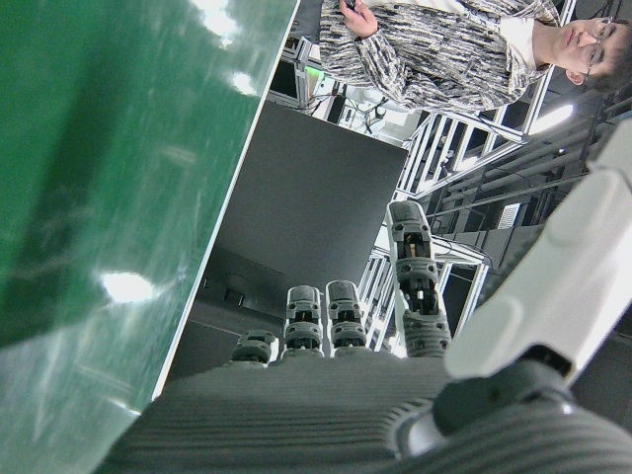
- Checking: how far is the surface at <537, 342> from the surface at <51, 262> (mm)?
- approximately 92 mm
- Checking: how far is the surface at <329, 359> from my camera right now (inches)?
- approximately 4.1 in
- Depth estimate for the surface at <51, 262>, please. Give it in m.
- approximately 0.093 m
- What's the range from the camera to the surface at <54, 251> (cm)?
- approximately 9.3 cm
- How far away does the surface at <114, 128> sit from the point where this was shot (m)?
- approximately 0.099 m
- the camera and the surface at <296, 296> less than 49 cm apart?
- yes
